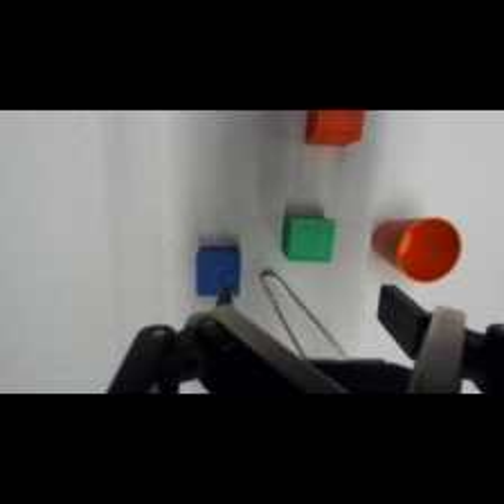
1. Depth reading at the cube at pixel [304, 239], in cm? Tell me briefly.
Roughly 34.0 centimetres from the viewpoint.
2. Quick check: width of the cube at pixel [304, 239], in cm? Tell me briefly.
Around 6.2 centimetres, I'd say.
